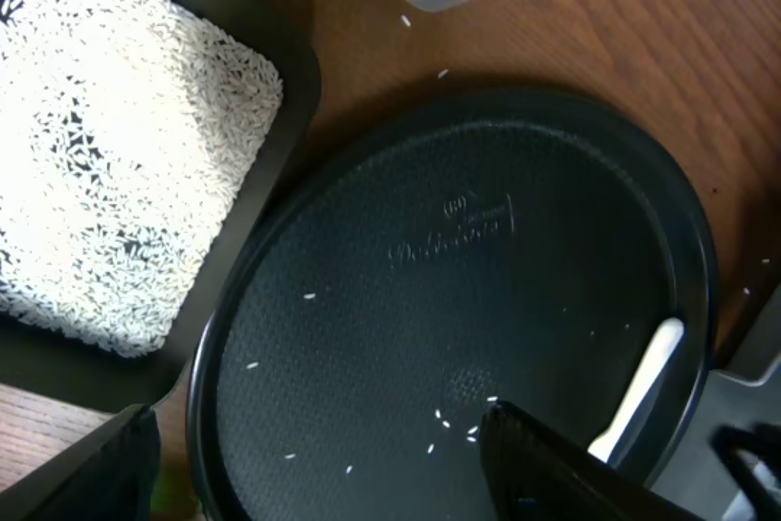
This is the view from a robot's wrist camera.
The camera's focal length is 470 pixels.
Determine the axial distance between the fingertips and the shallow black tray at [31, 355]. Give it in mm. Roughly is fine.
Answer:
Roughly 101 mm
how far sideways is the shallow black tray at [31, 355] from the tool tip
Give it in mm. Roughly is fine.
Answer:
Left: 133 mm
